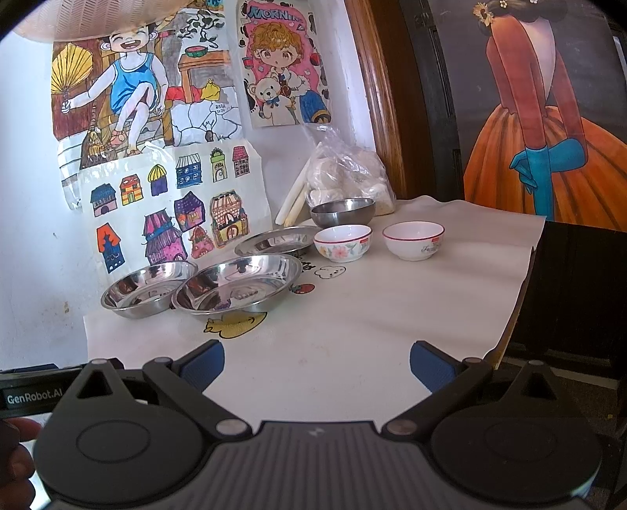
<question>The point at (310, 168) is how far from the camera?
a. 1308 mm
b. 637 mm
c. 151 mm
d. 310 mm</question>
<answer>b. 637 mm</answer>
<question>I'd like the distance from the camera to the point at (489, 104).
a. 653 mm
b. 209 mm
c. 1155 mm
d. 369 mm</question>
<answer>a. 653 mm</answer>
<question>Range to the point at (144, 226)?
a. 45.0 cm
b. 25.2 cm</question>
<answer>a. 45.0 cm</answer>
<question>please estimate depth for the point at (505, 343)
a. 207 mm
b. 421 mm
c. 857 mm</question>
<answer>a. 207 mm</answer>
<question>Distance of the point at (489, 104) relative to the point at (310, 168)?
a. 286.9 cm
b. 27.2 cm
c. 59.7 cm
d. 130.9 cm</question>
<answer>c. 59.7 cm</answer>
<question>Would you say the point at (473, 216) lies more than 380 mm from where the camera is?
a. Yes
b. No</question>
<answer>a. Yes</answer>
